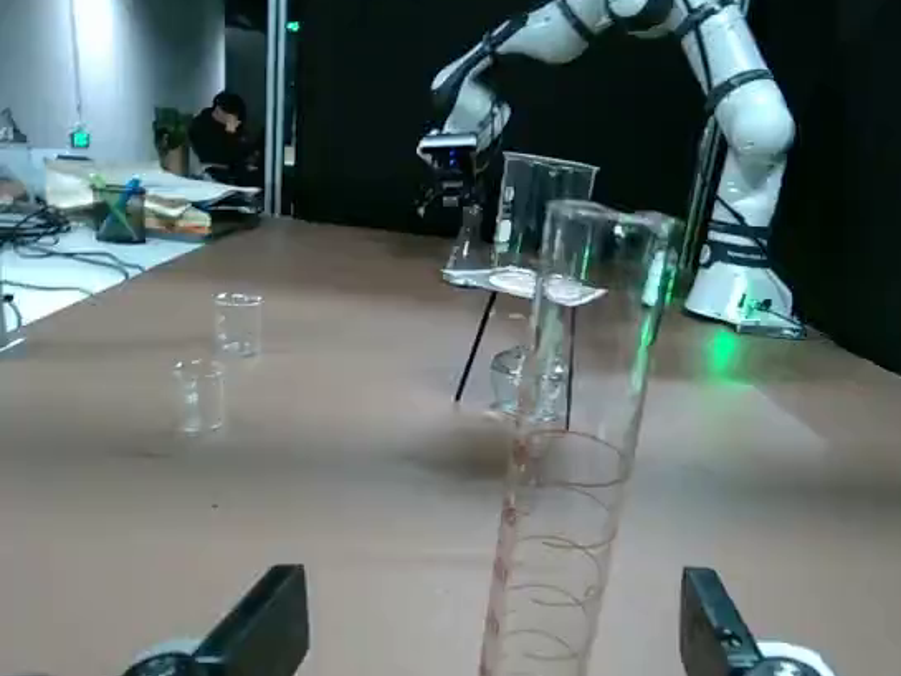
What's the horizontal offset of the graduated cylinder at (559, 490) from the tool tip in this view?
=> 1.5 cm right.
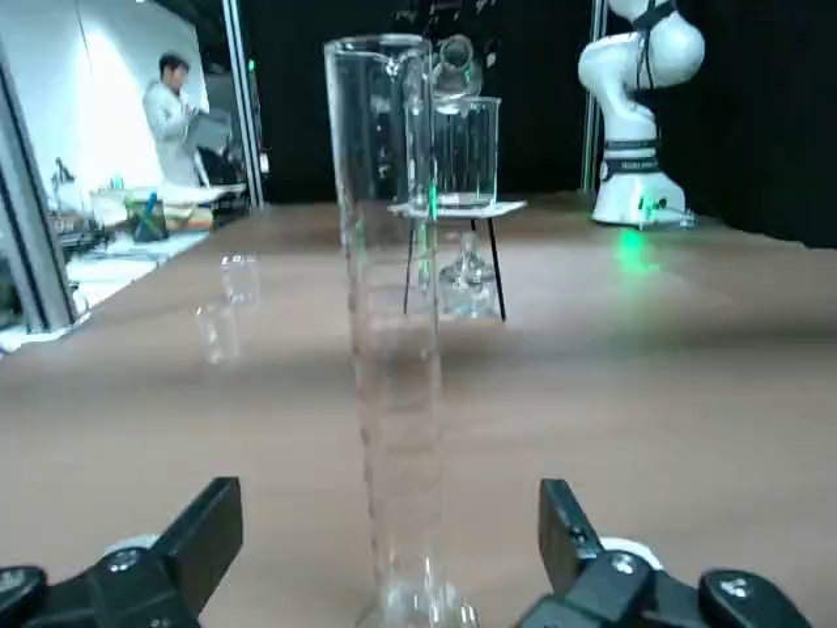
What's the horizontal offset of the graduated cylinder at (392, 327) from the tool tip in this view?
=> 0.1 cm left.
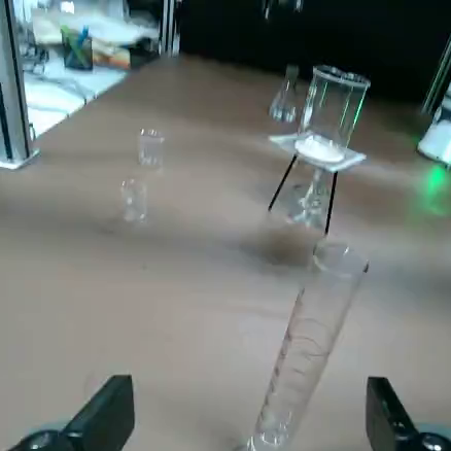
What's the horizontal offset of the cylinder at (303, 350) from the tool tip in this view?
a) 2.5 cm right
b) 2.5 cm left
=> a
